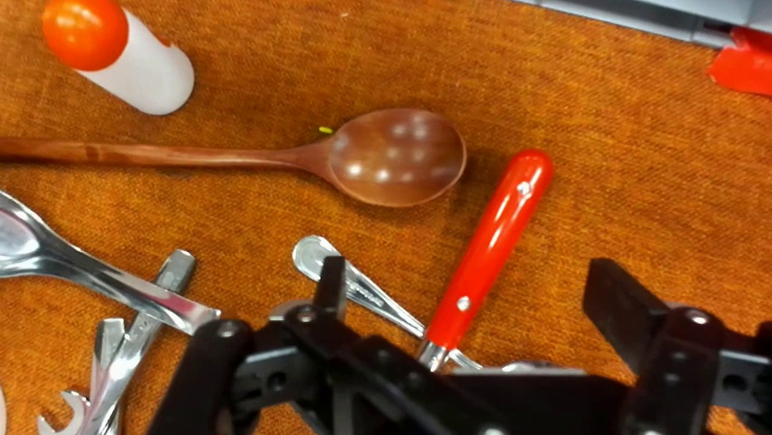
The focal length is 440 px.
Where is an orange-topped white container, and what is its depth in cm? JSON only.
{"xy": [136, 63], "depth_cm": 16.6}
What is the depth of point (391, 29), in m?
0.197
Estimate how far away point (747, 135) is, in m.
0.183
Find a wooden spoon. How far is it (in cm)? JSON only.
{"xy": [395, 157], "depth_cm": 17.7}
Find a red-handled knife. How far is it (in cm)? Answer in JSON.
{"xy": [488, 248], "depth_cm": 16.8}
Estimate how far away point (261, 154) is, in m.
0.190
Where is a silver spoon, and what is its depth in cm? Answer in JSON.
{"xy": [381, 304], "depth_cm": 18.5}
